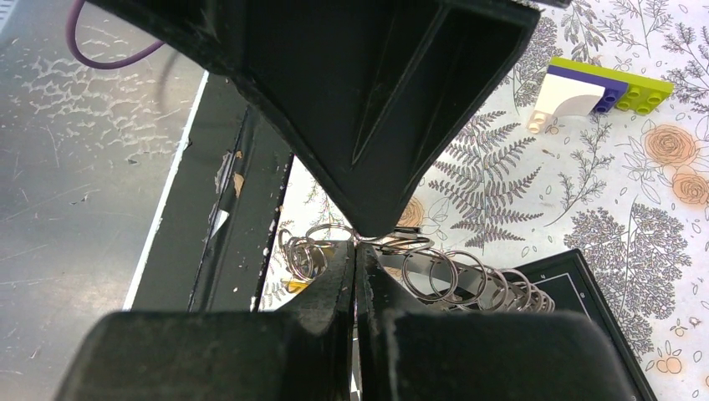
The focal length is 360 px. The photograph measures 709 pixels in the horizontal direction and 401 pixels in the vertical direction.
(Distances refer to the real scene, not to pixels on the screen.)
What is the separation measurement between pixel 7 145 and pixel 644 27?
709mm

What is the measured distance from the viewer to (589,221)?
30.0 cm

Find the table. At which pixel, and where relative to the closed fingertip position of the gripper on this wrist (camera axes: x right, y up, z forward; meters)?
(653, 233), offset (0.240, -0.005, 0.140)

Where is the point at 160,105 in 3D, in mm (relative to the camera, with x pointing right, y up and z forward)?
(-224, 113, 408)

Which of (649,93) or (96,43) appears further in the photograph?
(96,43)

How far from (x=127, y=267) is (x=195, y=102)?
188 mm

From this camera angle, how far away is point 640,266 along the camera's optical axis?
0.28 m

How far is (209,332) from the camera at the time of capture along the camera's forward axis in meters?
0.03

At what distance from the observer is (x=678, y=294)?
0.27m

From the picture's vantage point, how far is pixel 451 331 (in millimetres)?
33

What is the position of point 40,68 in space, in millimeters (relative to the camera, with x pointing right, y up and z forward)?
(-408, 175, 460)

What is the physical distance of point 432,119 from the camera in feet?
0.34

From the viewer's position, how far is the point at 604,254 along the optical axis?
0.29 m

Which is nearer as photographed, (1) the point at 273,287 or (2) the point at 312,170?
(2) the point at 312,170

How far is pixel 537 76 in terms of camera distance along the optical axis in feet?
1.15

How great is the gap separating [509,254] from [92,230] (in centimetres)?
40.8

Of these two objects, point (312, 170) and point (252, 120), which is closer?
point (312, 170)

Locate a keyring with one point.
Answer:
[435, 271]

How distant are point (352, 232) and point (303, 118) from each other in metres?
0.24
